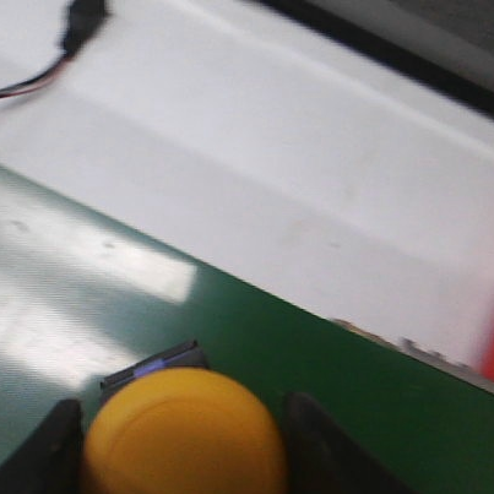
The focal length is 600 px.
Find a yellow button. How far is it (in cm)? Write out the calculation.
Pixel: (185, 472)
Opposite edges: (81, 476), (286, 476)
Span in pixels = 286 - 81 = 205 px
Physical span ≈ 3.4 cm
Depth = focal length * physical span / span in pixels = 600 * 3.4 / 205 = 10.0 cm
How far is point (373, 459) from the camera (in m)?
0.089
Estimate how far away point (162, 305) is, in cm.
26.9
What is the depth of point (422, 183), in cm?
36.4
